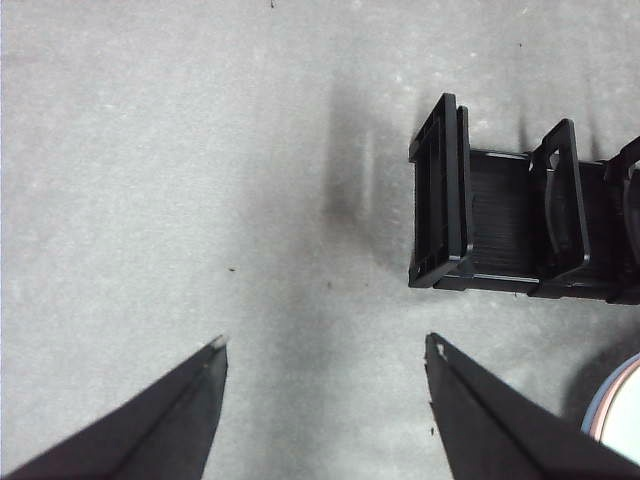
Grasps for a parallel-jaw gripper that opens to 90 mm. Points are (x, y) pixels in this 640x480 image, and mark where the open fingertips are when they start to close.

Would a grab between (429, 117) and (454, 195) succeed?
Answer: No

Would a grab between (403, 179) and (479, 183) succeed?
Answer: Yes

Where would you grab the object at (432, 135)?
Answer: [[409, 187], [474, 196]]

